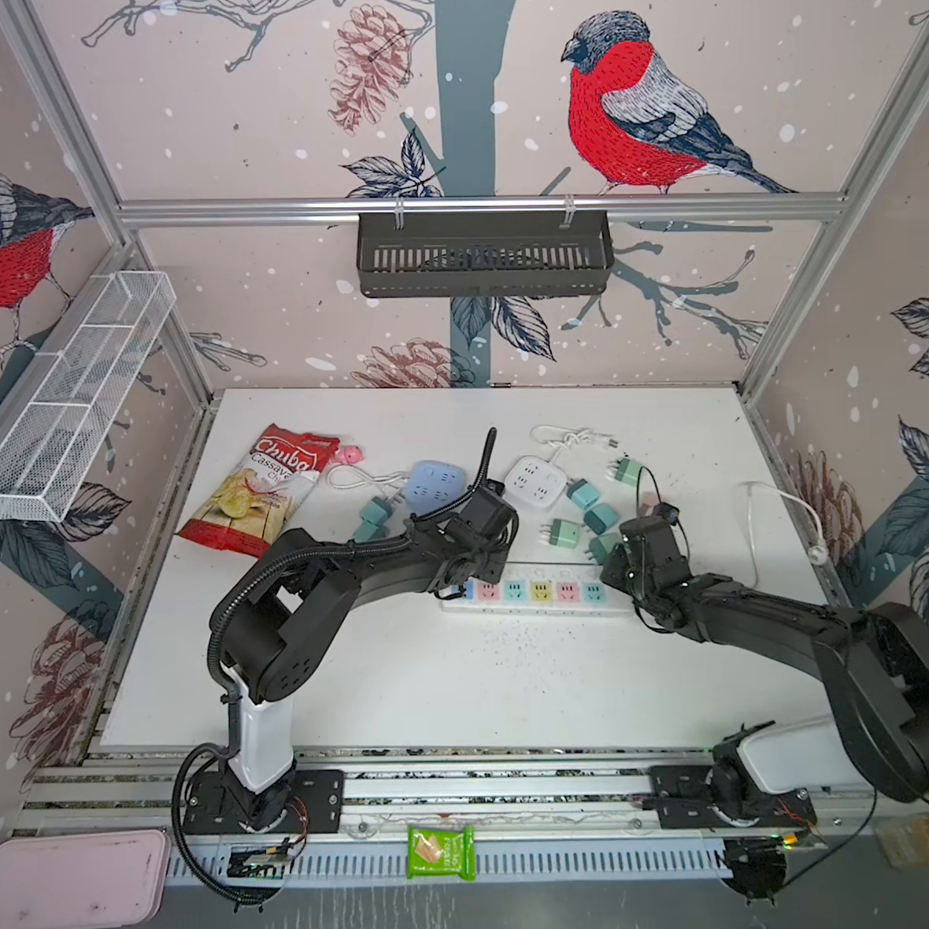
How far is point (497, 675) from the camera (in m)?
0.861
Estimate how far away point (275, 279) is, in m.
1.073
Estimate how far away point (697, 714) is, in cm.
82.7
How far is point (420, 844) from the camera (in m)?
0.707
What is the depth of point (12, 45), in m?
0.749
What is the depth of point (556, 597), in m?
0.902
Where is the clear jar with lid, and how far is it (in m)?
(917, 841), 0.654 m
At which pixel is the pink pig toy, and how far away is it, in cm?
(349, 455), 110.2 cm
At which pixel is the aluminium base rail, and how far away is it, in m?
(596, 815), 0.741 m
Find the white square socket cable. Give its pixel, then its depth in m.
(562, 438), 1.129 m
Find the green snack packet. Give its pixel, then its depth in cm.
(429, 852), 70.2 cm
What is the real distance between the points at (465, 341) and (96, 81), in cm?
72.7
